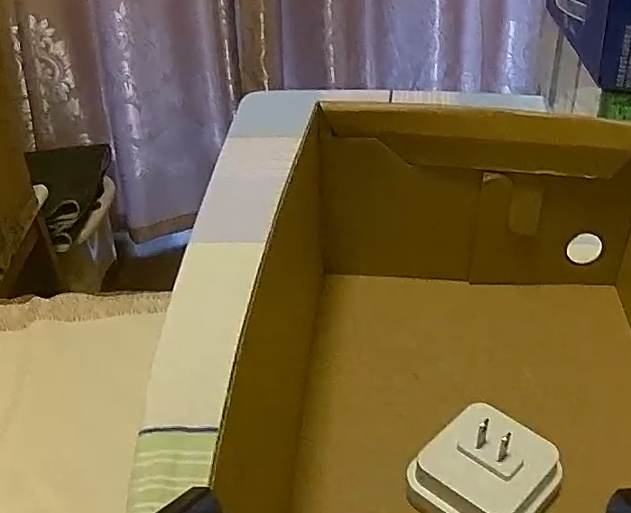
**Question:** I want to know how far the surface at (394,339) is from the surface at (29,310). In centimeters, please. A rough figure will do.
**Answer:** 66 cm

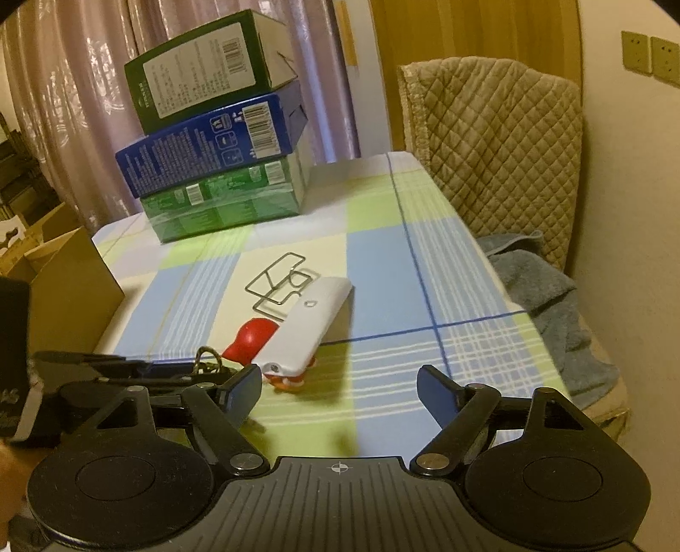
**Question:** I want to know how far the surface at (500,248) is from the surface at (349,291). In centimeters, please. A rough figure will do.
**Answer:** 42 cm

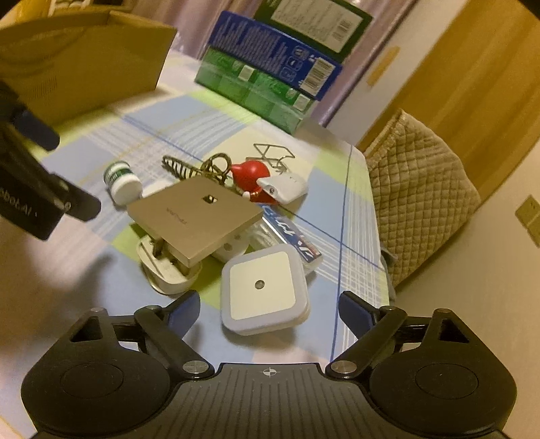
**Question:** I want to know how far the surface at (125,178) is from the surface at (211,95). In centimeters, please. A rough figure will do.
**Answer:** 38 cm

